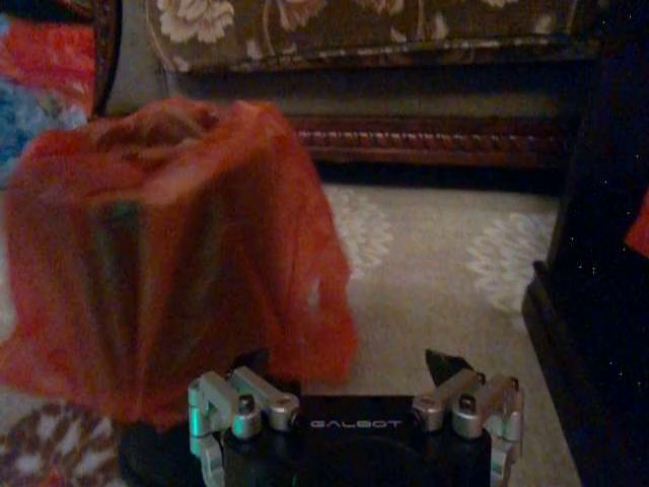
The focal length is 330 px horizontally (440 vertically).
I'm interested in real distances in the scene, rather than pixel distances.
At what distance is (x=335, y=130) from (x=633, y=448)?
0.709m

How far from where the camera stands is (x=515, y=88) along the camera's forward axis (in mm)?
739

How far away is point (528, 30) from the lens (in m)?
0.619

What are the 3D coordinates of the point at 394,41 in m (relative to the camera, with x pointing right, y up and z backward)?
(0.136, 0.317, -0.667)

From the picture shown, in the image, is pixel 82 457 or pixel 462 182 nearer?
pixel 82 457

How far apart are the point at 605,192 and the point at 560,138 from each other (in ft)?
1.267

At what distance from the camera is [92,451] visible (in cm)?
39.4

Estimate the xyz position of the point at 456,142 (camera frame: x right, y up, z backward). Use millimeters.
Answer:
(310, 193, -792)

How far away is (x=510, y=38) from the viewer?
0.628 meters

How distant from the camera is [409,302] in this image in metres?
0.577

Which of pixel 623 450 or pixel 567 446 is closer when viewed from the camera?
pixel 623 450

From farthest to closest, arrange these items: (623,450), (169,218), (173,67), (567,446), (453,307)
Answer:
1. (173,67)
2. (453,307)
3. (567,446)
4. (623,450)
5. (169,218)

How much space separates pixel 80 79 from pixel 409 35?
3.192 feet

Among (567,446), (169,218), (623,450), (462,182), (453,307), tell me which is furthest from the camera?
(462,182)

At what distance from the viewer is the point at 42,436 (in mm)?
411

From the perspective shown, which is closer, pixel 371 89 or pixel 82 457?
pixel 82 457

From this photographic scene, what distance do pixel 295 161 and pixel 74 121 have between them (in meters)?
1.058

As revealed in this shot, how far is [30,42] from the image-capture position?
984 millimetres

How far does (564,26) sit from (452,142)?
25.9cm

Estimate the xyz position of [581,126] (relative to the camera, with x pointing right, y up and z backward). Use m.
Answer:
(0.330, 0.120, -0.425)

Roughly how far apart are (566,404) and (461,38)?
51.7 cm

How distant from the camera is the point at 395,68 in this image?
0.766m

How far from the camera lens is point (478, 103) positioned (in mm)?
768
